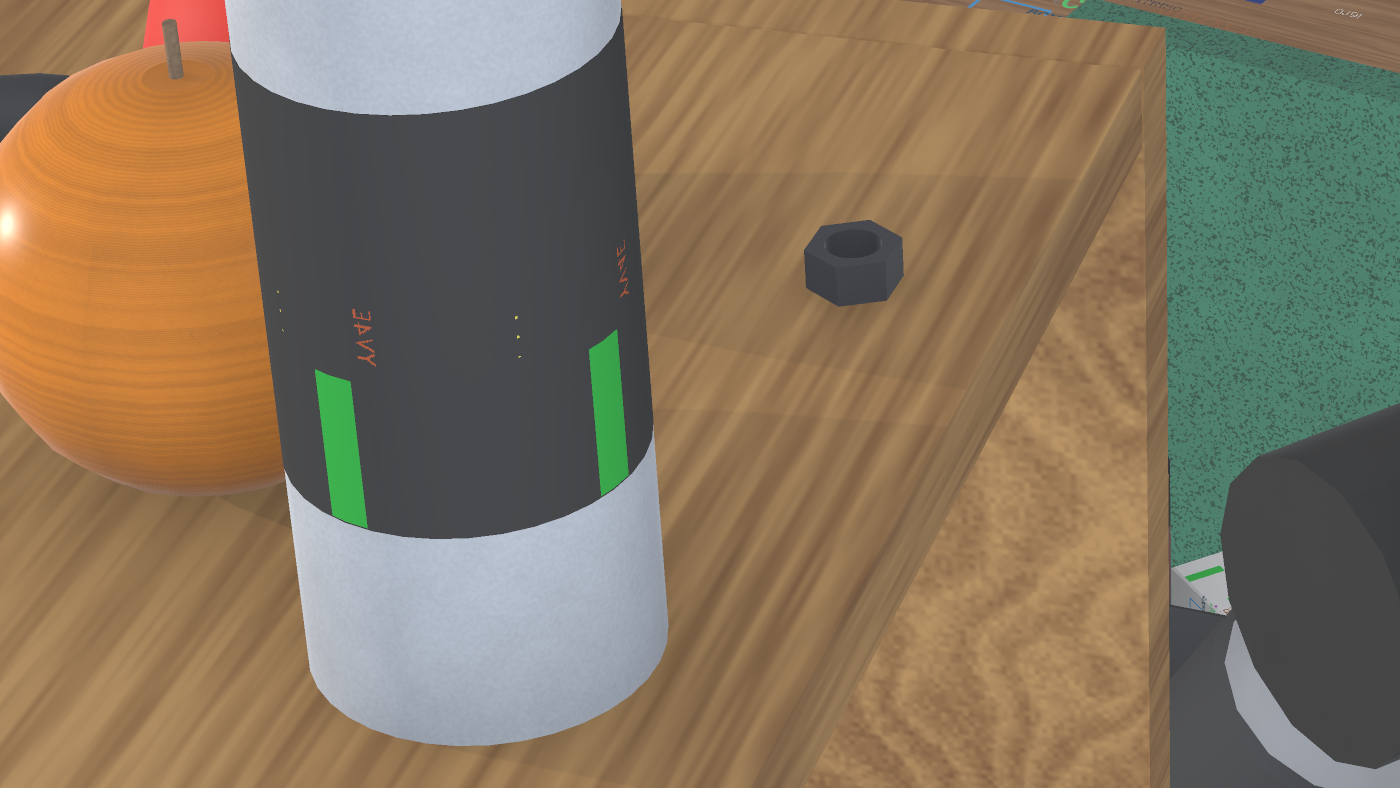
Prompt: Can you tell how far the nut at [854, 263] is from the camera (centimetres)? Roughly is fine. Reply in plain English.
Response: Somewhere near 84 centimeters.

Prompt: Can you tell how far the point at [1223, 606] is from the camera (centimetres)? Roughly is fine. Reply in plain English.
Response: Somewhere near 164 centimeters.

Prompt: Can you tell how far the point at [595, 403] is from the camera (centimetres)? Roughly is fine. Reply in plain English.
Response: Somewhere near 71 centimeters.

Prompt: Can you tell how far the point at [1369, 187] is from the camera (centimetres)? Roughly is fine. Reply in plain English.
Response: Somewhere near 162 centimeters.

